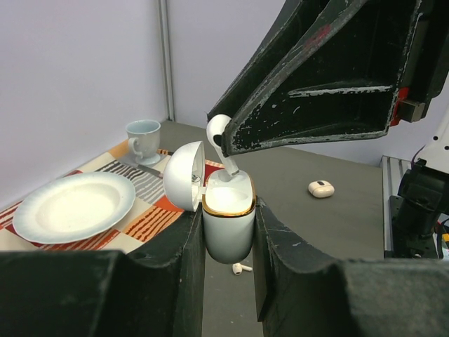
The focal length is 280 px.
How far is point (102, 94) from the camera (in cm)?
74.0
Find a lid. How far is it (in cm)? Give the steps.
Position in the image: (184, 168)
Opposite edges: (183, 145), (183, 209)
Size in the image = 209 - 145 = 64 px
Actual size: about 2.6 cm
Distance from the camera = focal length * actual size / size in the image = 280 * 2.6 / 64 = 11.4 cm
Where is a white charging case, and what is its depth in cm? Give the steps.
Position in the image: (228, 196)
Opposite edges: (179, 148), (251, 244)
Size in the image = sqrt((251 - 179)^2 + (244 - 148)^2) = 120 px
Actual size: about 5.0 cm
Distance from the camera = focal length * actual size / size in the image = 280 * 5.0 / 120 = 11.7 cm
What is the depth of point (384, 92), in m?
0.125
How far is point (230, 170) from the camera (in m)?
0.129
